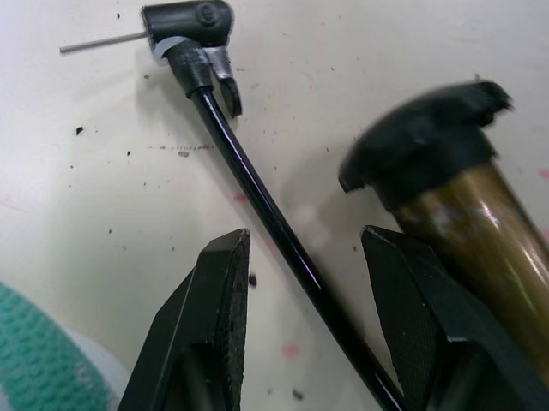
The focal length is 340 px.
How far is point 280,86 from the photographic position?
0.414 ft

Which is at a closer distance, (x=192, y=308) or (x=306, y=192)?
(x=192, y=308)

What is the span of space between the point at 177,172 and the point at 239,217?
30 mm

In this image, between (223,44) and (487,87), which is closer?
(487,87)

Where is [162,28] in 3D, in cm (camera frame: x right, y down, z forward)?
(-3.6, -5.8, 11.1)

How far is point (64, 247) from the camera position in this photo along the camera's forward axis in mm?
128

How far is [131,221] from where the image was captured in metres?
0.126

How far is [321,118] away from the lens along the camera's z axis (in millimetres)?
121

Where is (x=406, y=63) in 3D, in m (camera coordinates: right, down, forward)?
(0.048, -0.050, 0.121)

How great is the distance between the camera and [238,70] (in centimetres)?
13.0

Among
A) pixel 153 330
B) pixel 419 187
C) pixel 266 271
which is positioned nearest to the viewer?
pixel 153 330

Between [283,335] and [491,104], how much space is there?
0.284ft

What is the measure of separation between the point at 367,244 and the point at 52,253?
0.377 ft

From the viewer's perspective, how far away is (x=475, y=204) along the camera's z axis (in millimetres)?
81

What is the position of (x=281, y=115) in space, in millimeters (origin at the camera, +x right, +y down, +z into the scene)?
(3, -32, 124)

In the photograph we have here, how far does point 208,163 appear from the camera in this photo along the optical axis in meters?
0.125

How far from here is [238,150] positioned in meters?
0.119

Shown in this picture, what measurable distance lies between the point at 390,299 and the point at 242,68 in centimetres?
9.8

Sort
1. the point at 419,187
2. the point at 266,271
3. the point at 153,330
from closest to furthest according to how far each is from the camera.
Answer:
the point at 153,330 → the point at 419,187 → the point at 266,271

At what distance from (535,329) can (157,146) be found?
12.7cm

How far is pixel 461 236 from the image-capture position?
0.271 feet

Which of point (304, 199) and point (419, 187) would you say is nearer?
point (419, 187)

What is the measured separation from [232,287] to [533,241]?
0.234ft
